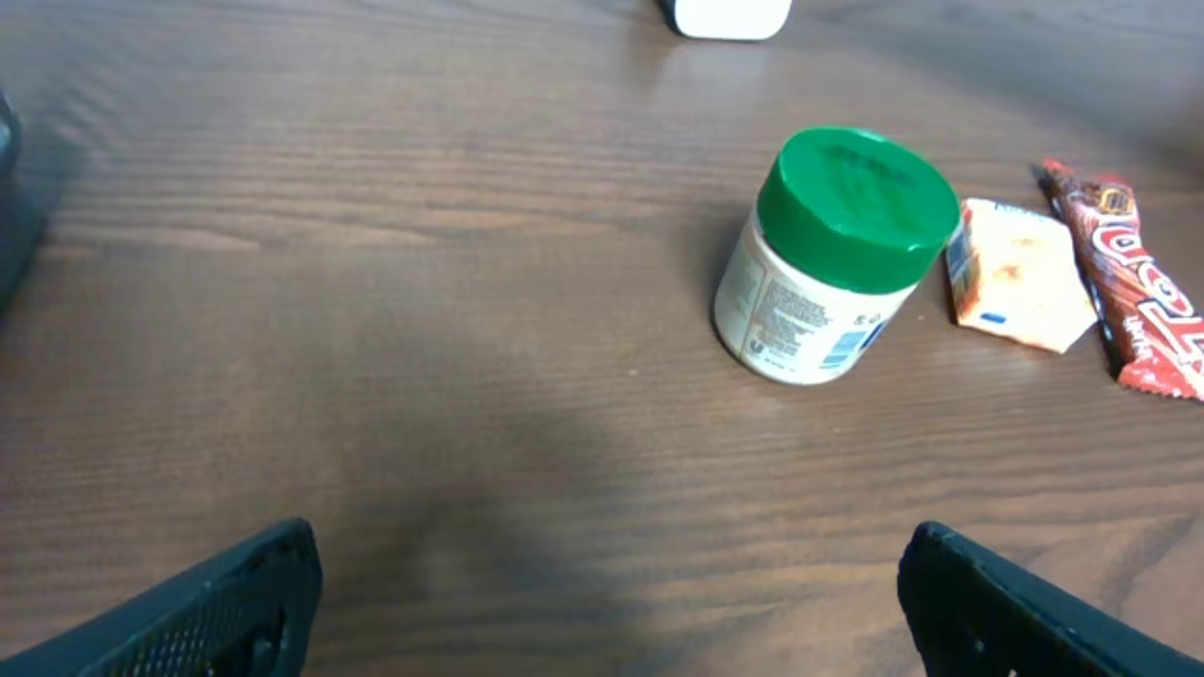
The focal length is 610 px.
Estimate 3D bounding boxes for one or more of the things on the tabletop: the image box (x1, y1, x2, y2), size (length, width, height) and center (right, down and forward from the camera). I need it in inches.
white plastic object: [713, 209, 916, 386]; [2.4, 1.0, 2.2]; [2.8, -0.2, 9.4] in

